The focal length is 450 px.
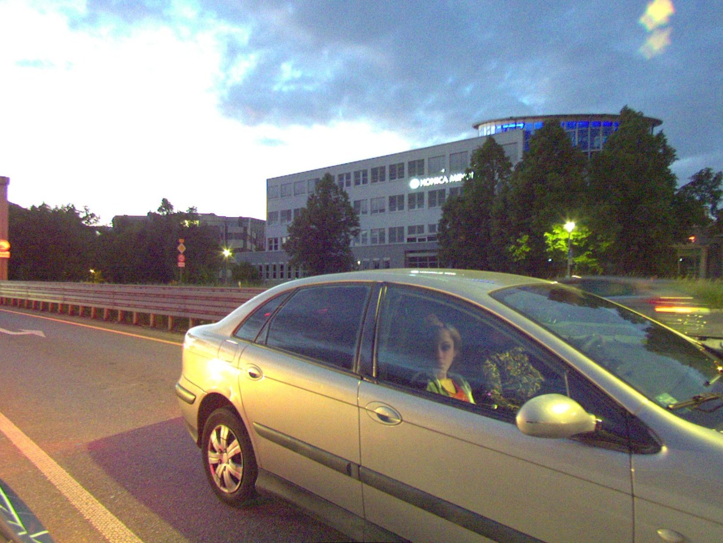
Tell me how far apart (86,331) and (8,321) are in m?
5.02

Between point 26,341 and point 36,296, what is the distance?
30.0 ft

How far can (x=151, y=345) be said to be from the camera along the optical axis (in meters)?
9.35

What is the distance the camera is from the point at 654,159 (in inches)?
1117

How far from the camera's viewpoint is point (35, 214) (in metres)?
50.8

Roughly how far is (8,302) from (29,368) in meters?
18.7

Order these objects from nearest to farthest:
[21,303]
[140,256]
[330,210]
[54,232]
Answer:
[21,303], [330,210], [54,232], [140,256]

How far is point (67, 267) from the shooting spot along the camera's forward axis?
5013 cm

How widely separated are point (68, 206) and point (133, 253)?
14.3 metres

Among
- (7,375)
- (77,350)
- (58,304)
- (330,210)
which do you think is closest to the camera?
(7,375)

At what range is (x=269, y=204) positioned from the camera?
65.4m

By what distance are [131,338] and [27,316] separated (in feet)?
29.0

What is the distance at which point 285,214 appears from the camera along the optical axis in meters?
63.5

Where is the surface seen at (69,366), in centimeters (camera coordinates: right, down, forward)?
(-479, 151, 740)

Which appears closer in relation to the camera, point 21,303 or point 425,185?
point 21,303

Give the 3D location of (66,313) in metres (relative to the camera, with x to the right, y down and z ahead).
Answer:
(-11.35, 1.56, 17.35)

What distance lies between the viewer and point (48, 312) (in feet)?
59.2

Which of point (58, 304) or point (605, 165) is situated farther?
point (605, 165)

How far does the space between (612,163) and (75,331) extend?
31545mm

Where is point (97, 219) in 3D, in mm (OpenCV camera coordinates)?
(-39062, -7517, 66653)

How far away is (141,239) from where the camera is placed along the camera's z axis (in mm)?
64098

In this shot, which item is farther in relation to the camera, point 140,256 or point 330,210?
point 140,256

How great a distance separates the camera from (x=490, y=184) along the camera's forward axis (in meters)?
35.9
